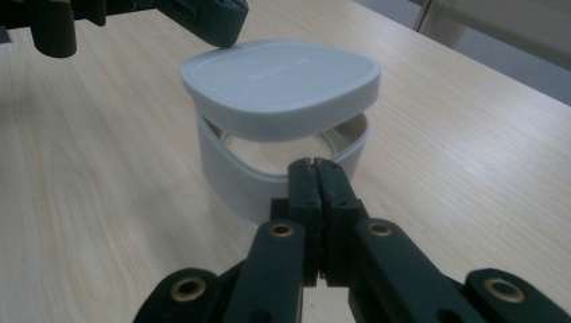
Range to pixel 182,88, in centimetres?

About 31.7 cm.

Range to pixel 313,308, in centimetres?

About 17.9 cm.

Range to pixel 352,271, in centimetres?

About 7.2 cm.

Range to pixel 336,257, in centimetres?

About 7.5 cm.

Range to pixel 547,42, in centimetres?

About 128.6 cm.

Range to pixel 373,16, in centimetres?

About 52.3 cm.

